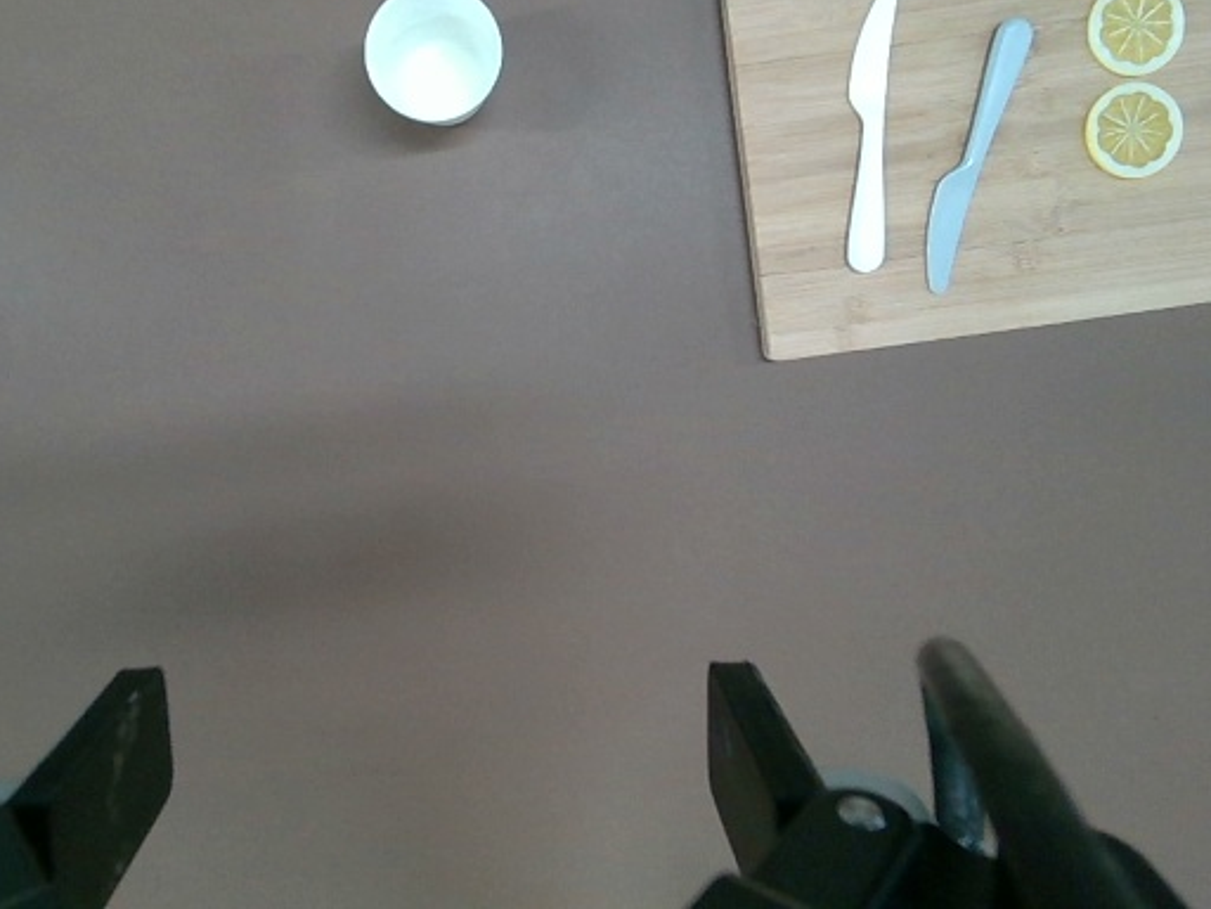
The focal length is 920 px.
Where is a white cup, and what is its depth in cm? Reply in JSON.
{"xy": [431, 39], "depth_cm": 56.7}
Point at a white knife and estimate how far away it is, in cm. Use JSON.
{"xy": [873, 50], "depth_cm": 56.1}
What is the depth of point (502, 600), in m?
0.61
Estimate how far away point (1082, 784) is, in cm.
60.8
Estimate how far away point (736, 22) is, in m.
0.57
